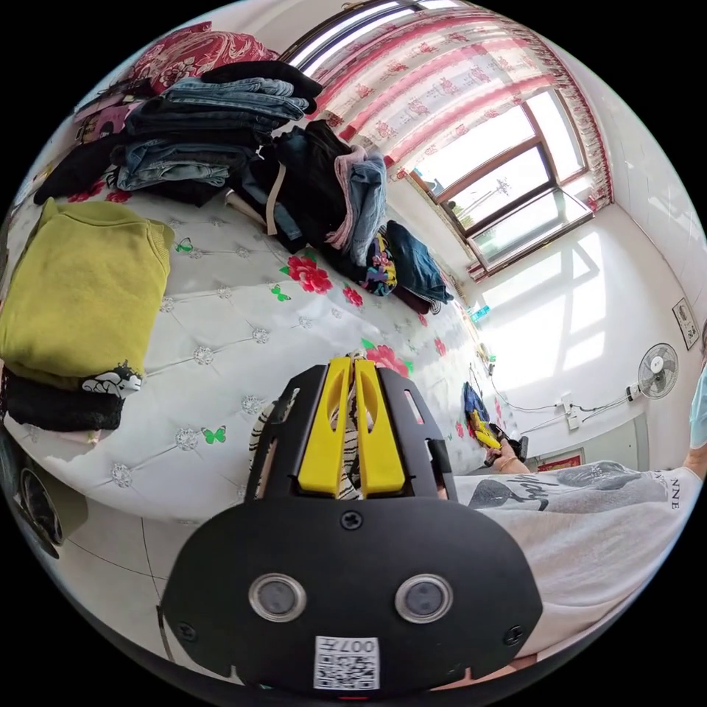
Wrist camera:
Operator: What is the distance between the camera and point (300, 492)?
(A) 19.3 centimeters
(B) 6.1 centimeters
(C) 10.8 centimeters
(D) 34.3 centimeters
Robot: B
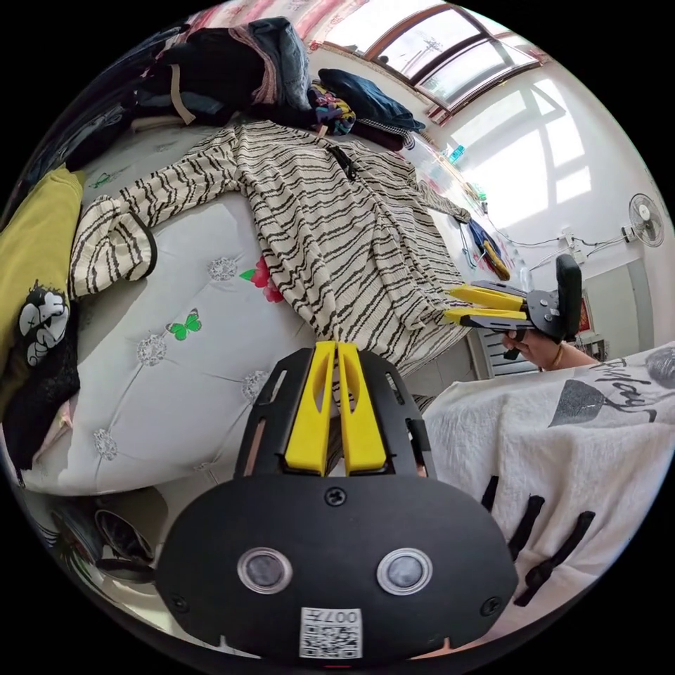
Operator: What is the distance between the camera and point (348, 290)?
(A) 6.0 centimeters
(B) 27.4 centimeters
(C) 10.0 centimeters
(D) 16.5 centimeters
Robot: B
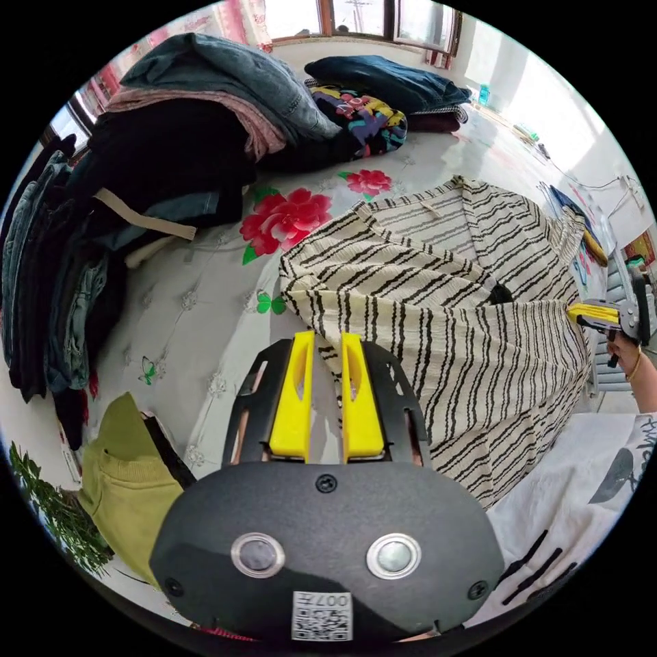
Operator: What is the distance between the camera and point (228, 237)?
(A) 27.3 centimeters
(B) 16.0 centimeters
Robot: A
